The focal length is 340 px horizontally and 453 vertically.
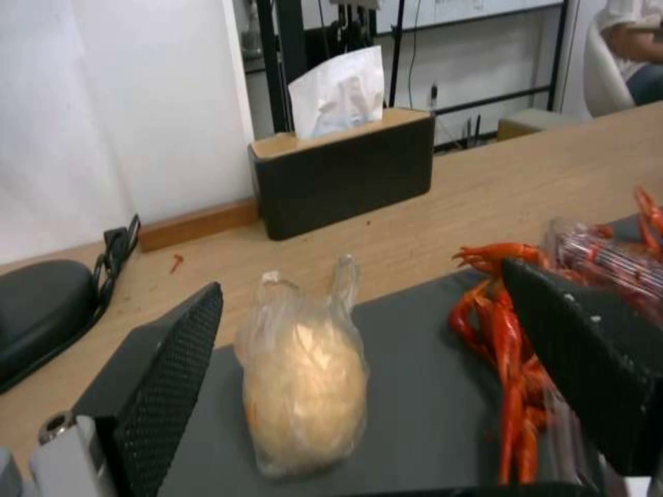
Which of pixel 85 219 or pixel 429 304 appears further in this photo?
pixel 85 219

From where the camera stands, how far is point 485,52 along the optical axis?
2.51 metres

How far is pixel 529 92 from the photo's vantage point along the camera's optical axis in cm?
269.0

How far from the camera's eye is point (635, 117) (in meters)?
0.56

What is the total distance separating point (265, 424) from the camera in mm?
171

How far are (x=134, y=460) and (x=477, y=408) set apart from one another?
192 mm

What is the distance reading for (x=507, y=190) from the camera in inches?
16.49

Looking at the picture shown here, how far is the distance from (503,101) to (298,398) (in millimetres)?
3057

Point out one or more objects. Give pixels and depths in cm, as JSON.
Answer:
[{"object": "black tissue box", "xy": [342, 169], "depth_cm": 38.4}]

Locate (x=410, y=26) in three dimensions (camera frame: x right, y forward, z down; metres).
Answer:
(0.521, 2.151, -1.090)

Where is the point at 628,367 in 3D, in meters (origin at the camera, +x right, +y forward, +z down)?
(0.061, 0.068, 0.018)

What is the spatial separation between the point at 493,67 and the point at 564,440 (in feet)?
9.51

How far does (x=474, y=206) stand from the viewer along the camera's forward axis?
0.40 metres

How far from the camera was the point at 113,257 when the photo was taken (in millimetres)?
377

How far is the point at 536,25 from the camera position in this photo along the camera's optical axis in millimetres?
2521

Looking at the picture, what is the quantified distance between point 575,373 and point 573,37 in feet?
10.15

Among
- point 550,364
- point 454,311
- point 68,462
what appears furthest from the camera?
point 454,311

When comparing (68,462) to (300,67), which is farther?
(300,67)
